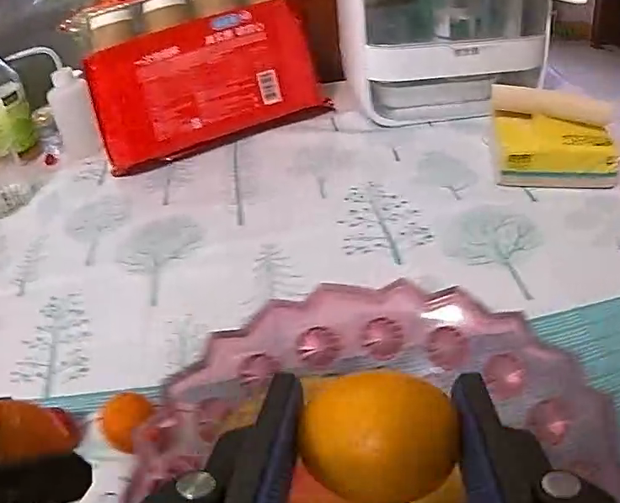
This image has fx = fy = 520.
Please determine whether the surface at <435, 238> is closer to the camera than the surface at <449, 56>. Yes.
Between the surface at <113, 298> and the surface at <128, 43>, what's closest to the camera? The surface at <113, 298>.
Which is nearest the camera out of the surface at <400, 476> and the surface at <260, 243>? The surface at <400, 476>.
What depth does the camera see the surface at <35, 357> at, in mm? 421 mm.
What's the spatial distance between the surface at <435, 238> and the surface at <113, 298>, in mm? 311 mm.
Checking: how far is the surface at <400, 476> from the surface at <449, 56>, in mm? 549 mm.
